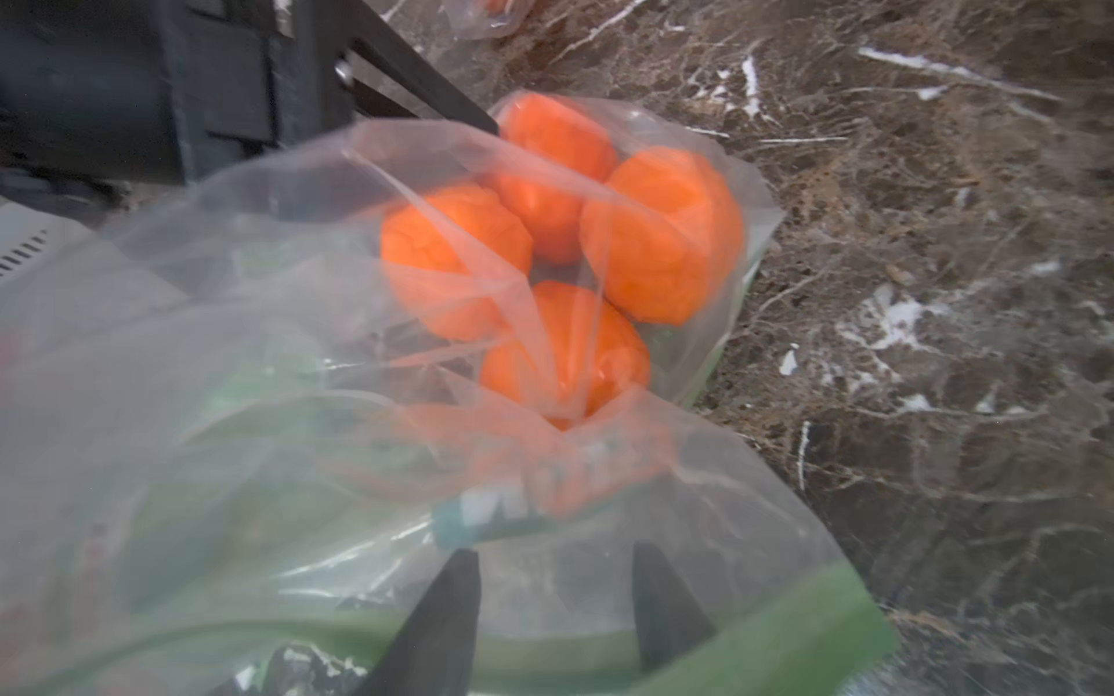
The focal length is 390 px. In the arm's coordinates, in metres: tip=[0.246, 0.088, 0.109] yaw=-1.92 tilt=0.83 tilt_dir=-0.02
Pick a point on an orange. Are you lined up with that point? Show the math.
Orange: pixel (663, 247)
Where the gripper would land if lowered vertically: (627, 525)
Offset right in the image ≈ 0.029 m
Offset up in the image ≈ 0.102 m
Image right, in the arm's axes = (cos(yaw), sin(yaw)) = (cos(-1.92), sin(-1.92)) = (-0.342, -0.940)
Image up, in the arm's axes = (-sin(yaw), cos(yaw)) = (0.940, -0.342)
Move = offset right * image right + offset up * image up = 0.029 * (-0.342, -0.940) + 0.102 * (0.940, -0.342) = (0.086, -0.062) m
Target = tip + move = (0.246, 0.088) + (0.086, -0.062) = (0.332, 0.026) m
Distance to move = sqrt(0.086^2 + (-0.062)^2) = 0.106 m
Lined up (within 0.02 m)? 0.106 >= 0.02, so no
